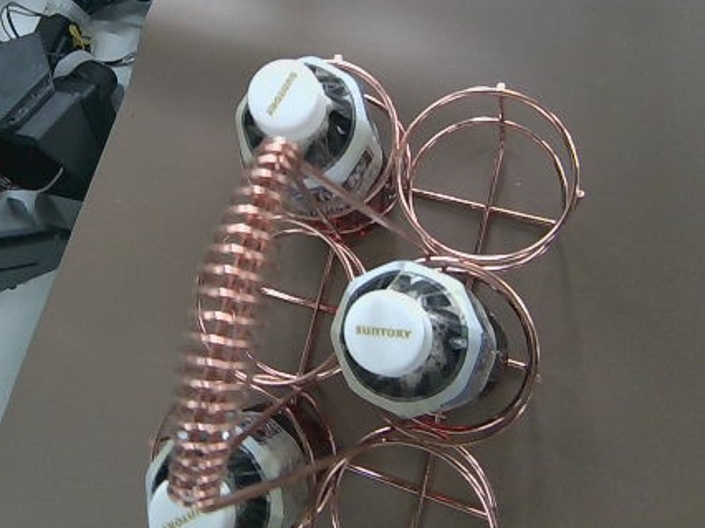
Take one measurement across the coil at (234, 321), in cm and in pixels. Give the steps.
Actual span: about 2.3 cm
Opposite edges: (197, 313), (255, 327)
Apparent span = sqrt((255 - 197)^2 + (327 - 313)^2) = 60 px
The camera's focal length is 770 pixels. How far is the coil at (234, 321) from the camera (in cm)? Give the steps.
Distance from the camera = focal length * actual span / apparent span = 770 * 2.3 / 60 = 29.5 cm
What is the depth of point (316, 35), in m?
0.54
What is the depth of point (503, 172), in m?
0.48
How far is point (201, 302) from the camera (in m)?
0.30
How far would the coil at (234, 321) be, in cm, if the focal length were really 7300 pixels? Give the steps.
Distance from the camera = focal length * actual span / apparent span = 7300 * 2.3 / 60 = 279.8 cm
